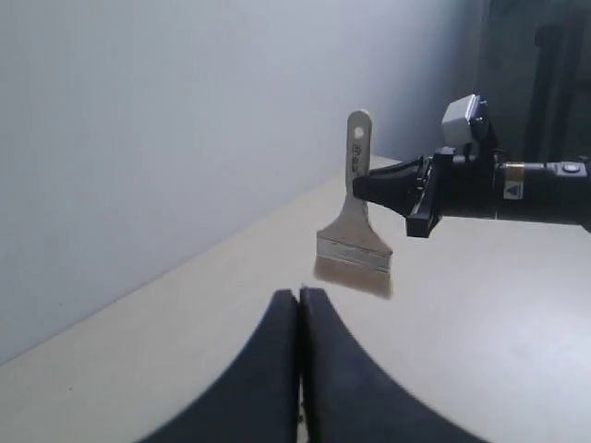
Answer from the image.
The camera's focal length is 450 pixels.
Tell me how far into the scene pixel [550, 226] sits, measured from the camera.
approx. 78.6 centimeters
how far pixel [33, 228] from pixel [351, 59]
approx. 66.7 centimeters
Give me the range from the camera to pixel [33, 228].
approx. 58.4 centimeters
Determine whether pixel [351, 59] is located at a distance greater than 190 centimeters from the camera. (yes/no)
no
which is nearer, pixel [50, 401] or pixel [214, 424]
pixel [214, 424]
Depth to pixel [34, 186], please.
approx. 56.9 centimeters
